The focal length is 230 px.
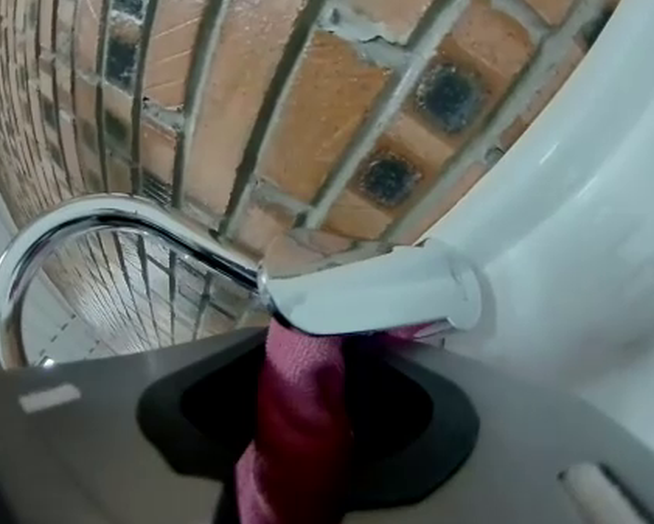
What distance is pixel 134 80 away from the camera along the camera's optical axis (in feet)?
0.40

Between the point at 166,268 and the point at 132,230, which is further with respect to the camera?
the point at 166,268

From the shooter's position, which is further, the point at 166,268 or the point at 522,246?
the point at 166,268

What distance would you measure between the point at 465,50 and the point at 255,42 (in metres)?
0.12

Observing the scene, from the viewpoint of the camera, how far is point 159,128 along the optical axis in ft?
0.50

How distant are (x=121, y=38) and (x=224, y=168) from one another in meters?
0.15

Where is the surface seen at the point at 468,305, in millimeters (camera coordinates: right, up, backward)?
(60, -20, -95)

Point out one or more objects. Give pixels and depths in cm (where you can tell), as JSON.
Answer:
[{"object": "white lever", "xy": [378, 293]}, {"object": "spout", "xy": [93, 213], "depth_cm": 9.5}, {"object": "cloth", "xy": [299, 442]}]

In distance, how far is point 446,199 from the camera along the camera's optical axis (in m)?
0.15

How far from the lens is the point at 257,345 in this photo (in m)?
0.08

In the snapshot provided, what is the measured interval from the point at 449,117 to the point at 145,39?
0.22 metres

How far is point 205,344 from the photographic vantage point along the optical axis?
7.6 centimetres

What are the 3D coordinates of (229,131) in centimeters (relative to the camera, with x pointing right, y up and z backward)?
(-7.1, 9.3, -14.4)

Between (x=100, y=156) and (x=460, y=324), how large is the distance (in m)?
0.37

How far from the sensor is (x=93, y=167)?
204 mm

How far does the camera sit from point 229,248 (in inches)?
5.12

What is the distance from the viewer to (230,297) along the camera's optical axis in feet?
1.02
